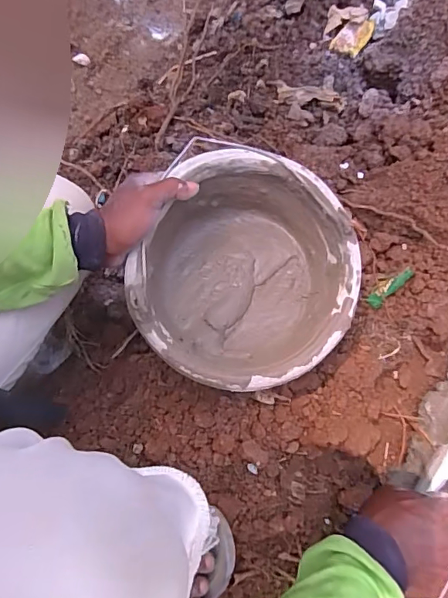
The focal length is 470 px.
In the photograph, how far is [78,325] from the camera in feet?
2.256

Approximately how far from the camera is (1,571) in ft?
0.525

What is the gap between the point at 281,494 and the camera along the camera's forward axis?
1.881 feet

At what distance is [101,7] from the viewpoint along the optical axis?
122.1 cm

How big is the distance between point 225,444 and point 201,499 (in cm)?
29.6

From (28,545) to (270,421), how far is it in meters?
0.437

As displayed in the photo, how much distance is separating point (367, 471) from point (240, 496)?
216 millimetres

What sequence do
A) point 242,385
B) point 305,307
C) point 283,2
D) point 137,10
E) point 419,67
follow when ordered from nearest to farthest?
1. point 242,385
2. point 305,307
3. point 419,67
4. point 283,2
5. point 137,10

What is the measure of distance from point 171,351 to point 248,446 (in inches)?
6.44

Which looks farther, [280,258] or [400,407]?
[400,407]

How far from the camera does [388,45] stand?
81.4 cm

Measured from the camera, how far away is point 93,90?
110.2 cm

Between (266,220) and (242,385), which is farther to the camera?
(266,220)

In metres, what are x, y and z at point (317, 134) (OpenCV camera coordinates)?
(0.168, -0.293, 0.842)

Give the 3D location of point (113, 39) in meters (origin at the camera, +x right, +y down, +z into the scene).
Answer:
(-0.271, -0.635, 1.155)

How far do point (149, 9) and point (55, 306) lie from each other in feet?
3.241

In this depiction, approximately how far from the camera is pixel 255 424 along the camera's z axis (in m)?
0.575

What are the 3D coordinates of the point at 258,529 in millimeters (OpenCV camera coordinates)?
(40, 271, 555)

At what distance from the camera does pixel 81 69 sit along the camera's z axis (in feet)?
3.685

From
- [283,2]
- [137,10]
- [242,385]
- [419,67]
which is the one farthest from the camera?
[137,10]

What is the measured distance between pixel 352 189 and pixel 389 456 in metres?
0.395

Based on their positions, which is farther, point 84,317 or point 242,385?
point 84,317

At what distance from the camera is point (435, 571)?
0.418 metres
